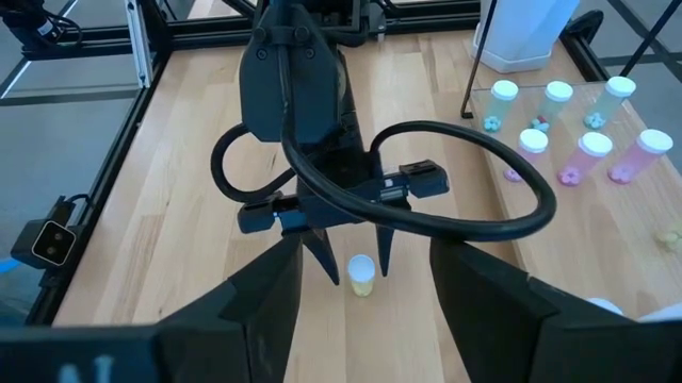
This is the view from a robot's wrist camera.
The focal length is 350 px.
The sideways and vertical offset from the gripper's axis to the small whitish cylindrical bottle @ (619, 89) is 30cm to the right and 2cm up.
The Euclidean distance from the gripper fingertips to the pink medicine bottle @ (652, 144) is 37cm.
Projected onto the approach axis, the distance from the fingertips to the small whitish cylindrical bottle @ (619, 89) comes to 29cm.
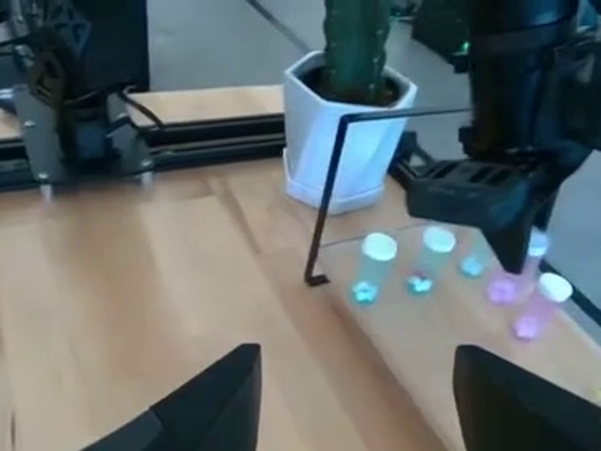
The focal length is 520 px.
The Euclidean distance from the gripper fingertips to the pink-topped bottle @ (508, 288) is 33cm.
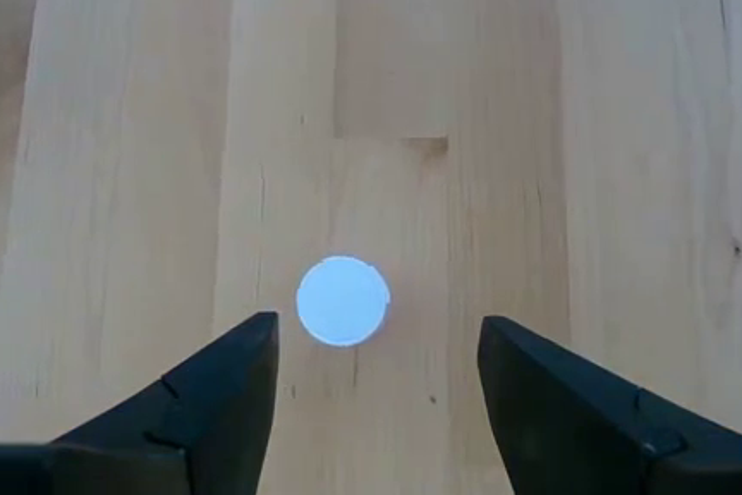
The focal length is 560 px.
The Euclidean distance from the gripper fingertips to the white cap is 5cm.
